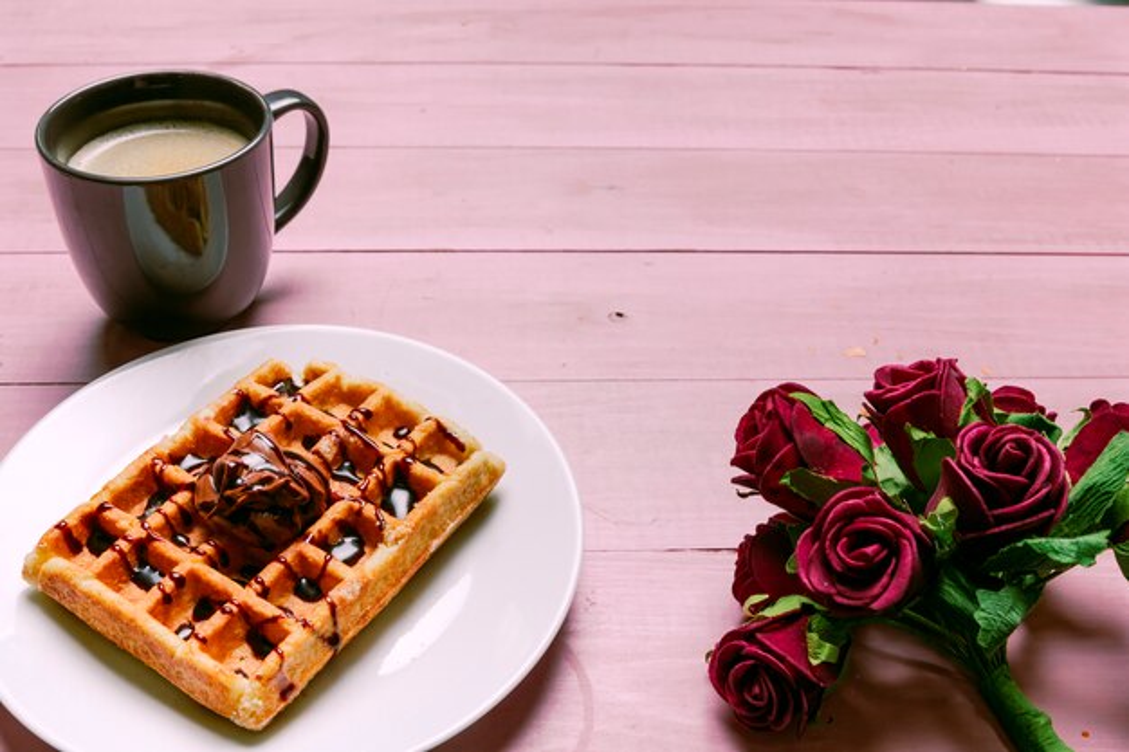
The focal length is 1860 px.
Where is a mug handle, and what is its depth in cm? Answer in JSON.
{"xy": [309, 154], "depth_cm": 73.3}
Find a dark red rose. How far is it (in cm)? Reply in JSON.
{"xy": [862, 554], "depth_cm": 55.5}
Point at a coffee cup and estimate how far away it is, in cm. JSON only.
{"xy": [174, 193], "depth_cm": 65.2}
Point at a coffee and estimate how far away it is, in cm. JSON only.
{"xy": [157, 148], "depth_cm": 69.4}
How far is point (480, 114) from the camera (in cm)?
84.3
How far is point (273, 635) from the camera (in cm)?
58.8
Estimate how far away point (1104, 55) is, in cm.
91.4
